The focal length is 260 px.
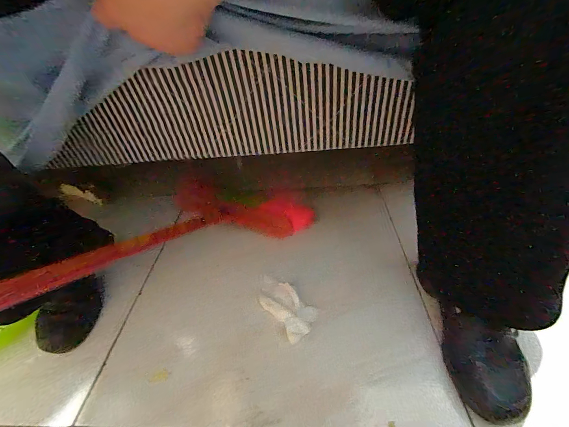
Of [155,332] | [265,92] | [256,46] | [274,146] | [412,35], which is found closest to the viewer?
[412,35]

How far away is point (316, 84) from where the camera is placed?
14.05 inches

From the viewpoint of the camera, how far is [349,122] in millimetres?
392

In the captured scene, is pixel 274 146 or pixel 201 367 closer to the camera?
pixel 274 146

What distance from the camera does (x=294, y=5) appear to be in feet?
0.944

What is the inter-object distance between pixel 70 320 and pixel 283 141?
1.465ft

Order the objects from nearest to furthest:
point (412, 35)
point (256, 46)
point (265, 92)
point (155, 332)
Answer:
point (412, 35) → point (256, 46) → point (265, 92) → point (155, 332)

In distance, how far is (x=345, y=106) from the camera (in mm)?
376

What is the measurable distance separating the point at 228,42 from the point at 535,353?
1.884 feet

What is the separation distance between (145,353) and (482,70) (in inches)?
23.86

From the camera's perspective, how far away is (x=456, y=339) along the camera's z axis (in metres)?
0.363

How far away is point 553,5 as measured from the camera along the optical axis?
200 mm

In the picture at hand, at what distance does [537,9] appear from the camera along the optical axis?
0.209 m

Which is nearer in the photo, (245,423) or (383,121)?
(245,423)

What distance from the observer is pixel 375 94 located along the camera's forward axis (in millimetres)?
361

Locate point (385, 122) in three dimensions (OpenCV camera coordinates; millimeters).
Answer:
(152, -137, 388)

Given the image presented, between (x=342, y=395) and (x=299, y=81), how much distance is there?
0.487 meters

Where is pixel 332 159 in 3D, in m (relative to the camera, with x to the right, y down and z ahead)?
(0.088, -0.099, 0.469)

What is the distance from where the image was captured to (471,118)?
300 millimetres

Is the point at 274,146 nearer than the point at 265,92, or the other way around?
the point at 265,92

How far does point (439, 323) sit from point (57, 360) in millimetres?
603

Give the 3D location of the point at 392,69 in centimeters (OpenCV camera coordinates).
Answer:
(13.7, -18.2, 32.7)

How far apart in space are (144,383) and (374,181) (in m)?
0.502
